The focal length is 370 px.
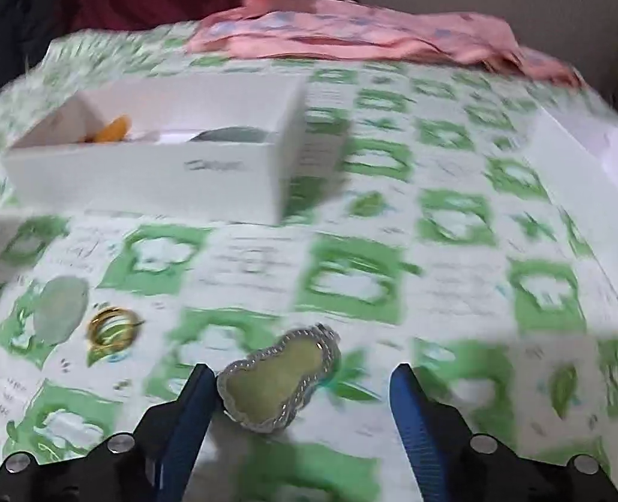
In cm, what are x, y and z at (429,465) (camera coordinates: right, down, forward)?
(2.6, 4.6, 6.6)

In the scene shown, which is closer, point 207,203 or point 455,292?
point 455,292

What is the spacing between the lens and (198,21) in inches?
20.52

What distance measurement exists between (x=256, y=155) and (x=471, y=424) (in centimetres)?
13.6

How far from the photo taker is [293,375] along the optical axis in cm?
12.1

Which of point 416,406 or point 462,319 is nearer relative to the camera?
point 416,406

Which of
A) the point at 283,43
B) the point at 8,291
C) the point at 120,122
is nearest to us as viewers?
the point at 8,291

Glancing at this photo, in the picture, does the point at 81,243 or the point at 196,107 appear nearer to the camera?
the point at 81,243

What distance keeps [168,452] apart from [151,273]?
10.8cm

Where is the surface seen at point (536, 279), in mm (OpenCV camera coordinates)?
(111, 12, 155)

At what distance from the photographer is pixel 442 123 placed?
0.263 metres

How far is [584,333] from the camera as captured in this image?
0.439 ft

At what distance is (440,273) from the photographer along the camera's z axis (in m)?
0.157

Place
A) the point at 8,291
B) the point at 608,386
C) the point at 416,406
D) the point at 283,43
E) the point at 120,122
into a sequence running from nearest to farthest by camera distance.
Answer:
the point at 416,406, the point at 608,386, the point at 8,291, the point at 120,122, the point at 283,43

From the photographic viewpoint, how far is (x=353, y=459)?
10.4 cm

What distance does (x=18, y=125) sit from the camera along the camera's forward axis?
0.309m

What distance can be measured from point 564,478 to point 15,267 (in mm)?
249

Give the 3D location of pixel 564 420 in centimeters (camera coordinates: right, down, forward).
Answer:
(10.1, 6.3, 10.7)

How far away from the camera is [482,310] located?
14.3 cm

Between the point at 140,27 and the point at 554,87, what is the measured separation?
27.10 inches

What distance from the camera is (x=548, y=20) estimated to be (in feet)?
1.772

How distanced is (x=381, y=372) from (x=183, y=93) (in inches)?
8.53
